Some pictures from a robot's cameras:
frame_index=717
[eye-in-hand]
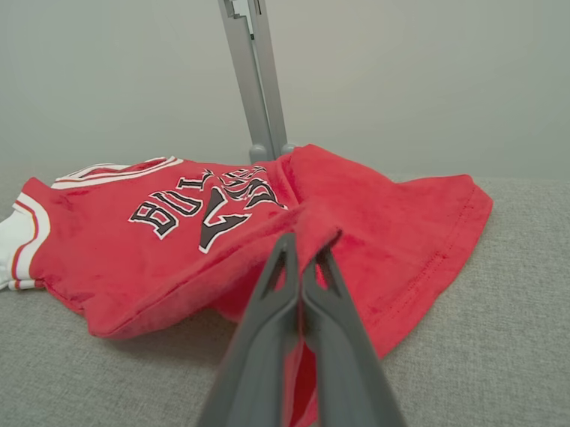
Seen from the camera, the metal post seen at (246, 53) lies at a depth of 63.7 cm.
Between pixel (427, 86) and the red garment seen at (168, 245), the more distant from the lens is pixel (427, 86).
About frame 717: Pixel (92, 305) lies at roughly 22.9 cm from the camera.
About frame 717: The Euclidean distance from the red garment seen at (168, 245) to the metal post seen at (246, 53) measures 46.9 cm.
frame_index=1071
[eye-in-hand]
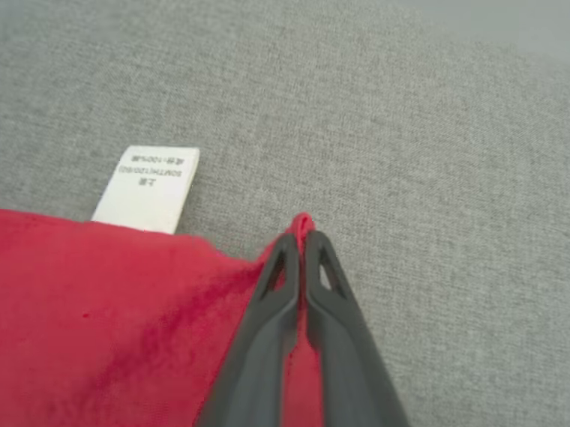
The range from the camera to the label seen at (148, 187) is 12.1 cm.
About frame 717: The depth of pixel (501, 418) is 15.9 cm.
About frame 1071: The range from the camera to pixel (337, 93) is 15.9 cm.
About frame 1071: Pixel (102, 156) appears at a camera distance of 12.6 cm.
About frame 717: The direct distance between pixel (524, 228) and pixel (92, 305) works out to 29.2 cm.
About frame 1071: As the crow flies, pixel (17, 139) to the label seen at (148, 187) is 4.7 cm.
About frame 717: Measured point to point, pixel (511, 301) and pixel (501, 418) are 7.0 cm apart.
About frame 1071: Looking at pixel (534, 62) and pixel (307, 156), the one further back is pixel (534, 62).
